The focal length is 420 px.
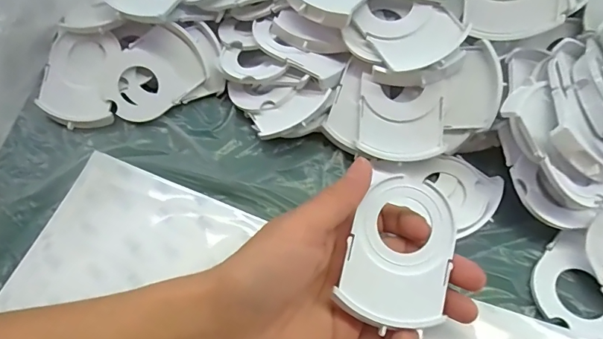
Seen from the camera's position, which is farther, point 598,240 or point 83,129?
point 83,129

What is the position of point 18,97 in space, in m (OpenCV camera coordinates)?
(-0.208, -0.053, 0.295)

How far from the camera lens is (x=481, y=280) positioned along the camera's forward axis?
0.703 feet

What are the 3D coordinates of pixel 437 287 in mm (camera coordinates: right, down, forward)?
(69, 61, 220)

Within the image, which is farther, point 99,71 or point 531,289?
point 99,71

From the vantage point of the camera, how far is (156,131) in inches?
12.35

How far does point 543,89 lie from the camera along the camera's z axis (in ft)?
0.839

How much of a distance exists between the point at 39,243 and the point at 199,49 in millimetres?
178

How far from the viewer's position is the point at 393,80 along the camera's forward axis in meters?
0.278

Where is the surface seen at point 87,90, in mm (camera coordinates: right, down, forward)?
(-163, -60, 309)

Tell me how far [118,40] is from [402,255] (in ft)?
0.866

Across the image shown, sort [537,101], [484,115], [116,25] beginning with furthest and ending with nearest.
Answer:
[116,25], [484,115], [537,101]

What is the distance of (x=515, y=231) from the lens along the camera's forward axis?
0.921 feet

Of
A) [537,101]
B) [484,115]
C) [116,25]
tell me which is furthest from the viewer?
[116,25]

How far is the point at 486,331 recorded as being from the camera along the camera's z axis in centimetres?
24.3

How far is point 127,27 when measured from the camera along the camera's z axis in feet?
1.052

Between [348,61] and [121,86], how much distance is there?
0.170 m

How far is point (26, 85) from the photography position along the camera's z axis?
0.293 metres

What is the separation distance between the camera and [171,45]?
1.030 feet

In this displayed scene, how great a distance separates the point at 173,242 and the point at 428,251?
0.504 feet

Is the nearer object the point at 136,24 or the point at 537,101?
the point at 537,101

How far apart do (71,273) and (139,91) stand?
141mm

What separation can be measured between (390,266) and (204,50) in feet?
0.691
